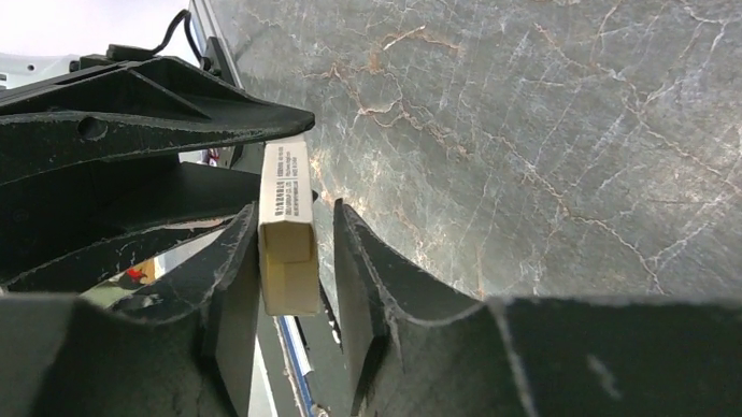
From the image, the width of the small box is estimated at 14 mm.
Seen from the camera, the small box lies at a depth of 120 mm.
